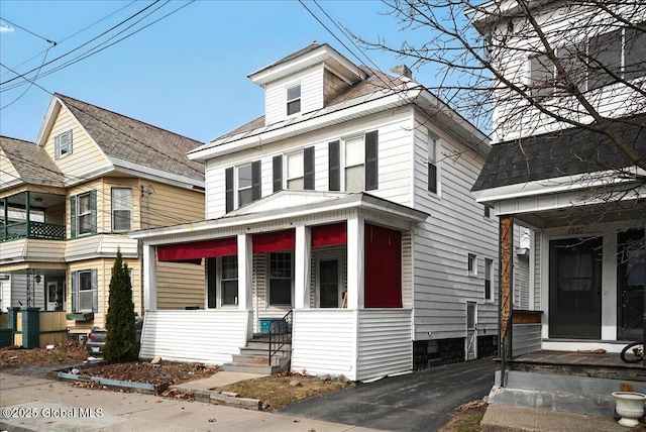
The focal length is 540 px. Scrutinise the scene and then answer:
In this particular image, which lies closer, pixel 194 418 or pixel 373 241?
pixel 194 418

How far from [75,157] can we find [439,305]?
50.1 ft

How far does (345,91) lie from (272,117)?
2450mm

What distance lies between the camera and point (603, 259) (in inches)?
384

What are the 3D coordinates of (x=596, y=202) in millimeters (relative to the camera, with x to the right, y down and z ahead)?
(4146, -207, 8203)

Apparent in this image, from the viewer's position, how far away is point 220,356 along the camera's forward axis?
1381 centimetres

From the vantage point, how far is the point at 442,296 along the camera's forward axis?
1465cm

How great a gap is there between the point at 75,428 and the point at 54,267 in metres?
14.7

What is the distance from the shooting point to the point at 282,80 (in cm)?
1677

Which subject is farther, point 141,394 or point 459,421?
point 141,394

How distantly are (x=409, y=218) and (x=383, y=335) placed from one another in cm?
285

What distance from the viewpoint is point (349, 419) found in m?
8.51

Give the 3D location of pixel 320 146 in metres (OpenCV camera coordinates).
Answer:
(-0.07, -1.93, 15.09)

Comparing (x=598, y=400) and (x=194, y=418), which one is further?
(x=194, y=418)

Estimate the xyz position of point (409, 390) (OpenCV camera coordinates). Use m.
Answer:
(1.67, 3.37, 10.46)

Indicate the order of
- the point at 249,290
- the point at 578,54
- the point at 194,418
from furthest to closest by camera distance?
the point at 249,290
the point at 194,418
the point at 578,54

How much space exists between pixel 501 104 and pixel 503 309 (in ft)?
12.7

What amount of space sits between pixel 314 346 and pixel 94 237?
12011 mm

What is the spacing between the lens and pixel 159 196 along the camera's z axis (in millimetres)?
20906

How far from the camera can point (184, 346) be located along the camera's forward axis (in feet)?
48.4

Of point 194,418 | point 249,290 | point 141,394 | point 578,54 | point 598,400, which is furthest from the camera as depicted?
point 249,290

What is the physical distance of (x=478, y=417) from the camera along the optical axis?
7910mm

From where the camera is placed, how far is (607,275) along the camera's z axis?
9.83 m
